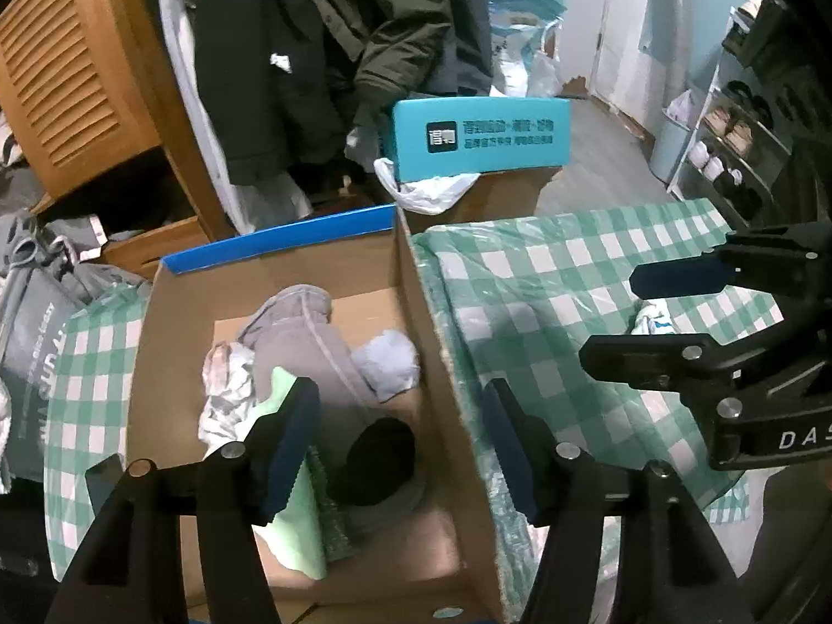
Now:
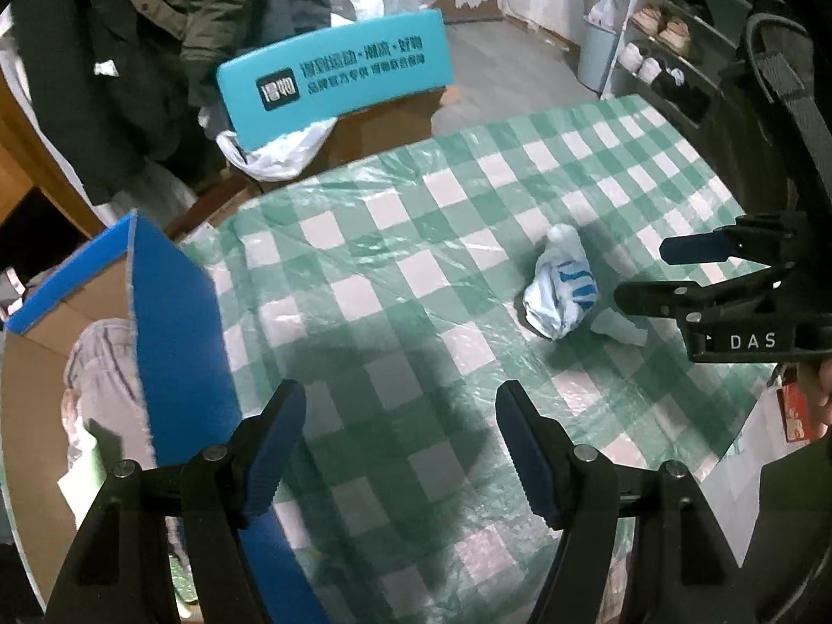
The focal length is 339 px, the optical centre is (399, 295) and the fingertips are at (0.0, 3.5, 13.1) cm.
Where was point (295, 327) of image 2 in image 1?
[484, 329]
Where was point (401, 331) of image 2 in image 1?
[554, 346]
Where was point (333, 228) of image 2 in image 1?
[505, 263]
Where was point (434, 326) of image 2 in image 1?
[574, 346]
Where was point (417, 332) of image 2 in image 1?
[564, 348]
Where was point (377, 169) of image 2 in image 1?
[536, 227]
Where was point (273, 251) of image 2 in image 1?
[462, 269]
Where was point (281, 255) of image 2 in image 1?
[468, 274]
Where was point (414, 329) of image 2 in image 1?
[562, 346]
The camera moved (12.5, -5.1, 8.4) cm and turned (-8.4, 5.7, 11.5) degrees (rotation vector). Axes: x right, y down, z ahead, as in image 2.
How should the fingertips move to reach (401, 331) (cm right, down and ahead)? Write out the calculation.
Same point in image 1: (554, 346)
Lens distortion: too large to triangulate
Depth by eye ≈ 24.6 cm
Right of the camera = (x − centre x) × depth ÷ focal length = (401 − 399) × 24.6 ÷ 339 = 0.1 cm
Down from the camera = (y − centre y) × depth ÷ focal length = (331 − 295) × 24.6 ÷ 339 = 2.6 cm
Offset = (right, down, depth) − fingertips = (0.1, 2.6, 24.6) − (0.0, 3.5, 13.1) = (0.1, -0.9, 11.5) cm
Would closing now pinch that exact spot? no
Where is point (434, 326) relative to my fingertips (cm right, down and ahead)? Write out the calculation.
Same point in image 1: (574, 346)
Lens distortion: too large to triangulate
Depth by eye ≈ 24.9 cm
Right of the camera = (x − centre x) × depth ÷ focal length = (434 − 399) × 24.9 ÷ 339 = 2.6 cm
Down from the camera = (y − centre y) × depth ÷ focal length = (326 − 295) × 24.9 ÷ 339 = 2.3 cm
Offset = (right, down, depth) − fingertips = (2.6, 2.3, 24.9) − (0.0, 3.5, 13.1) = (2.6, -1.2, 11.8) cm
Would closing now pinch that exact spot? no
